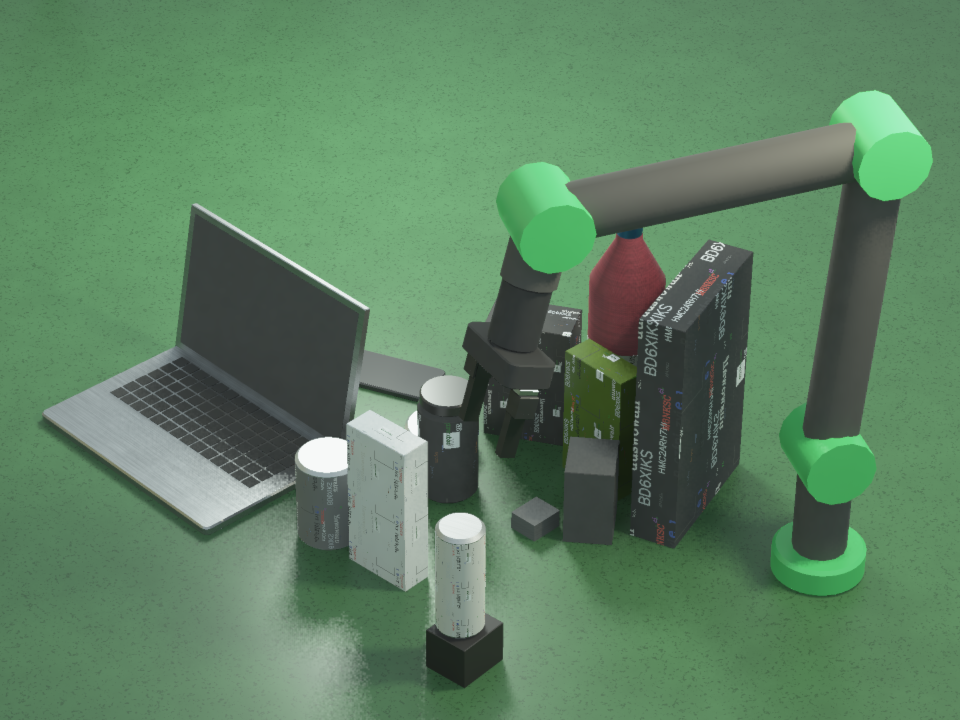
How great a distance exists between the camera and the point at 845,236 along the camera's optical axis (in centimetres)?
314.7

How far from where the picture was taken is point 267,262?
11.769ft

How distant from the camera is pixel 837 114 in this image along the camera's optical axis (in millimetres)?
3120

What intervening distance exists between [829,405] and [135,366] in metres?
0.922

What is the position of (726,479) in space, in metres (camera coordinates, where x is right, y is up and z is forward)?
(0.288, -0.140, 3.547)

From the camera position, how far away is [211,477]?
352.8 centimetres

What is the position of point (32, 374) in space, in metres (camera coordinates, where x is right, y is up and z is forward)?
(-0.549, -0.018, 3.720)

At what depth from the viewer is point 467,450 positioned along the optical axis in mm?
3469

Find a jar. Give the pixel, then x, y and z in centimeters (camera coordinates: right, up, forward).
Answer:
[448, 440], at (-3.6, -9.2, 345.0)

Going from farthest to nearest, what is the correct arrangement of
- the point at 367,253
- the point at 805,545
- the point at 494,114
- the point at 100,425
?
the point at 494,114 > the point at 367,253 > the point at 100,425 > the point at 805,545

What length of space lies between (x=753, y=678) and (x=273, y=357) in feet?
2.415

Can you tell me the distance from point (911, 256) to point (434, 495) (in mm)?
818

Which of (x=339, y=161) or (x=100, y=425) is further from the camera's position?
(x=339, y=161)

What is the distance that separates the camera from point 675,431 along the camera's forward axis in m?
3.351

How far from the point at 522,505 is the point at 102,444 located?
0.511m

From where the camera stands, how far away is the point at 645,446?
133.17 inches

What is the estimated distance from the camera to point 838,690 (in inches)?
127.59

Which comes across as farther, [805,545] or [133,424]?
[133,424]
